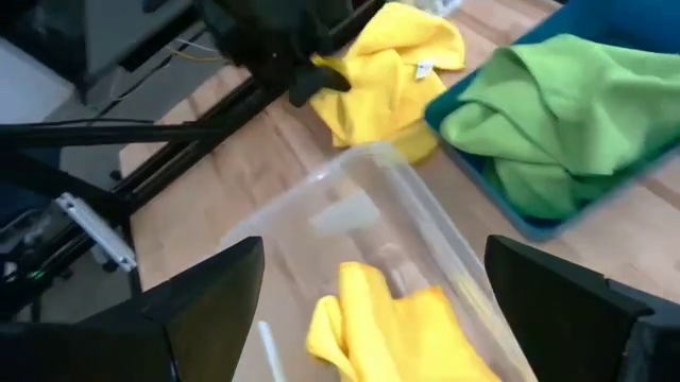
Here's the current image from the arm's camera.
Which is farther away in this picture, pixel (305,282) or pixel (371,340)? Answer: Pixel (305,282).
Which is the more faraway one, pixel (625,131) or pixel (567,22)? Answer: Pixel (567,22).
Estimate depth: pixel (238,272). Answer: 8.6 cm.
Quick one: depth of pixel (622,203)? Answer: 33.3 cm.
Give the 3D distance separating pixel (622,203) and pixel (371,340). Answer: 27.6 cm.
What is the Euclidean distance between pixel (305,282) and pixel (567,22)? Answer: 43.5 cm.
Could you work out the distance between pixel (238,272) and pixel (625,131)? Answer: 33.4 cm.
